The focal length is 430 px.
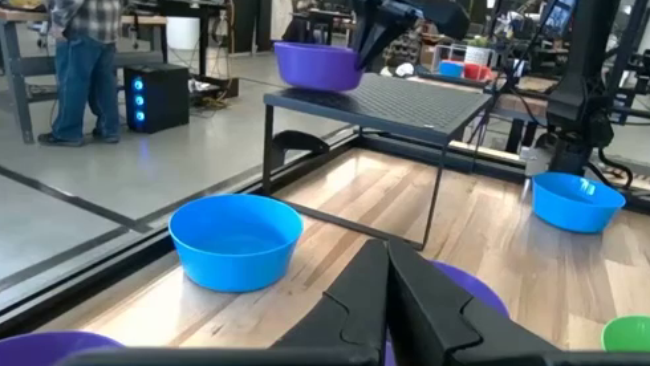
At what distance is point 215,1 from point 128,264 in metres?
3.540

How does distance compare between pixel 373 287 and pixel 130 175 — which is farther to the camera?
pixel 130 175

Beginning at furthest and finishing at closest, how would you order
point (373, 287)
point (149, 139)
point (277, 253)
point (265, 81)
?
point (265, 81) > point (149, 139) > point (277, 253) > point (373, 287)

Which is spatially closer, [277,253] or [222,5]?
[277,253]

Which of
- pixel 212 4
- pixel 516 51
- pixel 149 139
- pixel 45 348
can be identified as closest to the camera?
pixel 45 348

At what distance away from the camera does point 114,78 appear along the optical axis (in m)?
2.582

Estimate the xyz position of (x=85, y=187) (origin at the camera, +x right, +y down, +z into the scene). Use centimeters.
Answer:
(-116.2, 2.4, 216.1)

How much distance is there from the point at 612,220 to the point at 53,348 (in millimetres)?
645

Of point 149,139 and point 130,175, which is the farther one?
point 149,139

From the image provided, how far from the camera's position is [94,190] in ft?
7.023

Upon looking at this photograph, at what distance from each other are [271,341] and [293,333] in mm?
274

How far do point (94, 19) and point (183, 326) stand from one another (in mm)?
2397

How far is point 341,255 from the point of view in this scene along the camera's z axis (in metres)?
0.432

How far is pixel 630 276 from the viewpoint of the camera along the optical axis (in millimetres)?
440

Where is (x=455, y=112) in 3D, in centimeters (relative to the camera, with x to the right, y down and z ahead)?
(15.4, -8.3, 49.9)

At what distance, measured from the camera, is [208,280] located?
36.1cm

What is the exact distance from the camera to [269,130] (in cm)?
51.7

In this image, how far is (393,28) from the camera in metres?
0.480

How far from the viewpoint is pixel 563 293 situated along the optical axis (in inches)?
15.82

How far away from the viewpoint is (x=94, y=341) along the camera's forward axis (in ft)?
0.830

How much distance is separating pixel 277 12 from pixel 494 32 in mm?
2549

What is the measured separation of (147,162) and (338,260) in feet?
7.703

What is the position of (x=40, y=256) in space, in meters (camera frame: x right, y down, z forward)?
(-1.056, 0.275, 1.652)
